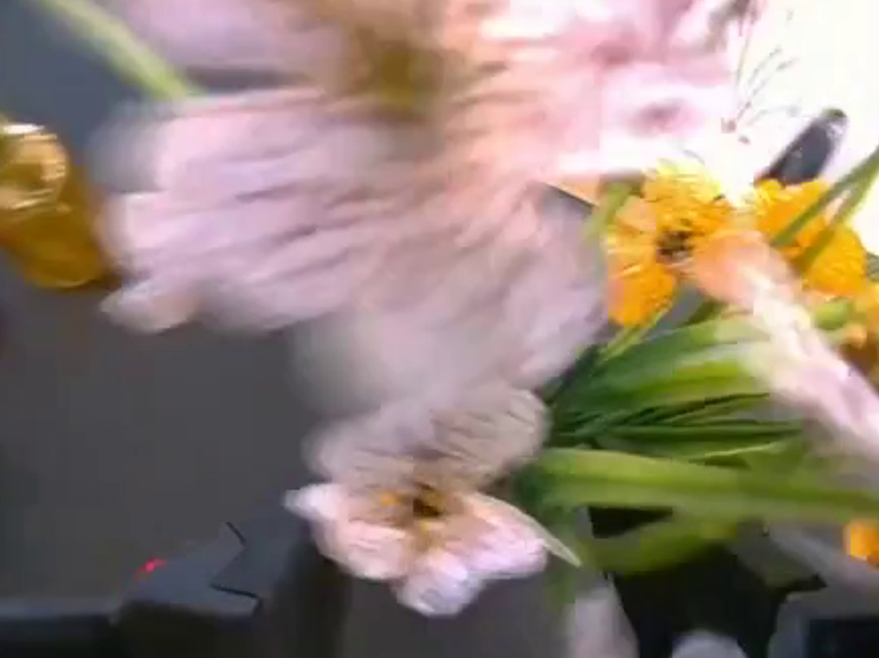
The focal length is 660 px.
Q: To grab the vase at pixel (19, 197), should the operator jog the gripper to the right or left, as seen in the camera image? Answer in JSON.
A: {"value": "left"}
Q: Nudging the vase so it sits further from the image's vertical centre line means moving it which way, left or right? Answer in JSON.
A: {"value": "left"}
